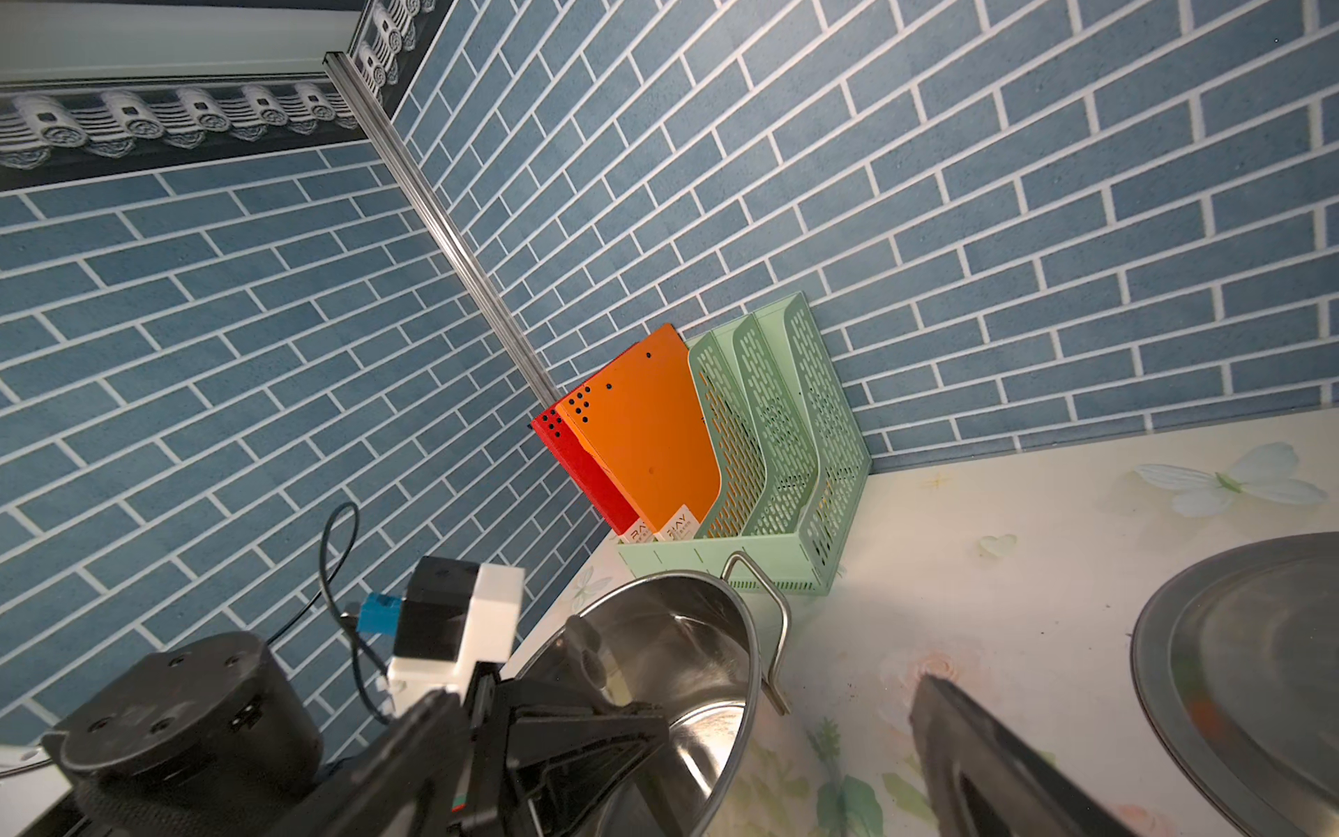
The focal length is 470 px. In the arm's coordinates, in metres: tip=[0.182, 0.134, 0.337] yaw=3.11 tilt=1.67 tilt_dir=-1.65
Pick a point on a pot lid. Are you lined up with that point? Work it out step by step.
Pot lid: at (1224, 695)
Going straight down, the gripper lands: below the picture
Error right in the picture: about 0.230 m
Error up in the picture: about 0.161 m
Picture right, in the arm's axes = (cos(yaw), sin(yaw)) = (cos(3.11), sin(3.11)) = (-1.000, 0.032)
Picture up, in the arm's axes = (-sin(yaw), cos(yaw)) = (-0.032, -1.000)
Move = error right * picture right + error up * picture up = 0.230 * (-1.000, 0.032) + 0.161 * (-0.032, -1.000) = (-0.235, -0.154) m
Target = tip + move = (0.182, 0.134) + (-0.235, -0.154) = (-0.053, -0.020) m
Length of the move = sqrt((-0.235)^2 + (-0.154)^2) = 0.281 m
Lined up (within 0.02 m)? 0.281 >= 0.02, so no
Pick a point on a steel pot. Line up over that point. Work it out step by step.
Steel pot: at (722, 792)
Going straight down, the gripper lands: below the picture
Error right in the picture: about -0.069 m
Error up in the picture: about 0.113 m
Picture right, in the arm's axes = (cos(yaw), sin(yaw)) = (cos(3.11), sin(3.11)) = (-1.000, 0.032)
Picture up, in the arm's axes = (-sin(yaw), cos(yaw)) = (-0.032, -1.000)
Move = error right * picture right + error up * picture up = -0.069 * (-1.000, 0.032) + 0.113 * (-0.032, -1.000) = (0.065, -0.115) m
Target = tip + move = (0.182, 0.134) + (0.065, -0.115) = (0.247, 0.019) m
Length of the move = sqrt(0.065^2 + (-0.115)^2) = 0.132 m
Lined up before the move (within 0.02 m)? 0.132 >= 0.02, so no
